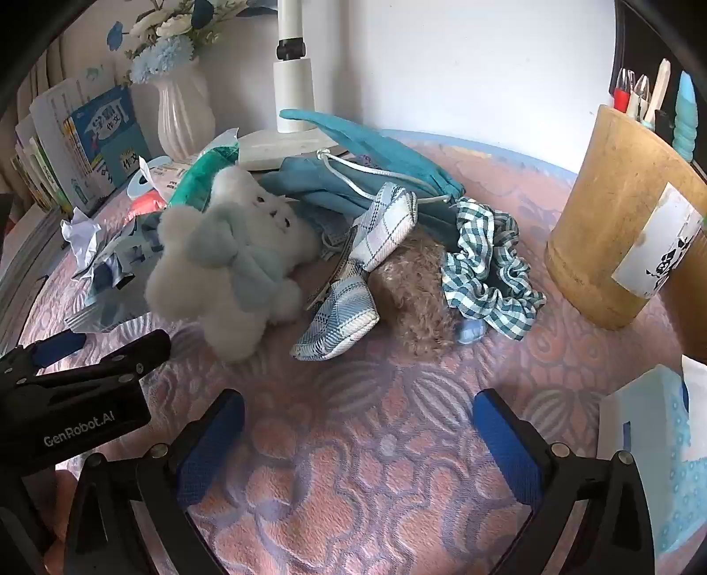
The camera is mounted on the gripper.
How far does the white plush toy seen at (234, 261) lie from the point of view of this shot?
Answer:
That's 10.2 centimetres.
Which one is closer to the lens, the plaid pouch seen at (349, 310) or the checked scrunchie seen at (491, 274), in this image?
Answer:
Should be the plaid pouch.
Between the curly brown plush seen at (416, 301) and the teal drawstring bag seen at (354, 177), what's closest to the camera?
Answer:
The curly brown plush.
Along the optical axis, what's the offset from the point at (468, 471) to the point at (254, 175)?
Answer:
14.0 centimetres more distance.
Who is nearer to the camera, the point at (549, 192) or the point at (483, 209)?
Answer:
The point at (483, 209) is in front.
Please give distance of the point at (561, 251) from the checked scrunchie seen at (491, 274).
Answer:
It comes to 8.2 centimetres.
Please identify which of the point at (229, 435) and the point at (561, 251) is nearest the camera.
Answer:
The point at (229, 435) is the nearer one.
